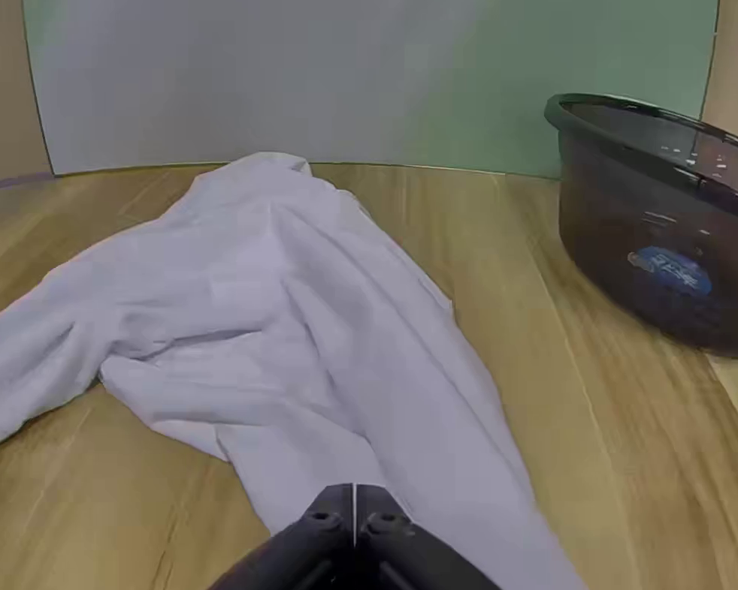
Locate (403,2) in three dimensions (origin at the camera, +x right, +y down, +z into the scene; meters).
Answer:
(0.050, -0.400, 0.496)

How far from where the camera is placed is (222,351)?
292 millimetres

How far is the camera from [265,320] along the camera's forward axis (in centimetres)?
31.8

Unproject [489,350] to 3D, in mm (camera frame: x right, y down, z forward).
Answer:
(91, 41, 310)

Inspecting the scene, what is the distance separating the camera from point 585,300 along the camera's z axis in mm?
364

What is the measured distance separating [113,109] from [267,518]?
2.269 ft

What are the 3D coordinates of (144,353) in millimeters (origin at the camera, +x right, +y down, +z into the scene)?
(-167, 43, 287)

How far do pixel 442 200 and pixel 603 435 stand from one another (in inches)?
14.30

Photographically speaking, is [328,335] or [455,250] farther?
[455,250]

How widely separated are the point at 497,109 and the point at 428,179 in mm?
149

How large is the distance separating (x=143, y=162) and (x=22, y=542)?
63.6 cm

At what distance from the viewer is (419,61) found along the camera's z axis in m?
0.542

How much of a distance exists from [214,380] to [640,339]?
34.2cm

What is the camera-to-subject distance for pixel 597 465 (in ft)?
0.742

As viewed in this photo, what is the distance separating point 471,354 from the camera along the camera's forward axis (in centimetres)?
28.2

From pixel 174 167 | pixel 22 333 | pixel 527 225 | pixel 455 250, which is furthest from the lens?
pixel 174 167

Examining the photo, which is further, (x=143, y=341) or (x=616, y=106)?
(x=616, y=106)

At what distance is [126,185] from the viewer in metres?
0.594

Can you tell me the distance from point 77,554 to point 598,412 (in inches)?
13.25

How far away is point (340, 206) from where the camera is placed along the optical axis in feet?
1.382

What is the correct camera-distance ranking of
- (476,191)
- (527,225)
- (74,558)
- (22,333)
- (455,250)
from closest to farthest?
(74,558) < (22,333) < (455,250) < (527,225) < (476,191)

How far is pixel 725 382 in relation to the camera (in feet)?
0.901

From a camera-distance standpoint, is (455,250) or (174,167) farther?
(174,167)
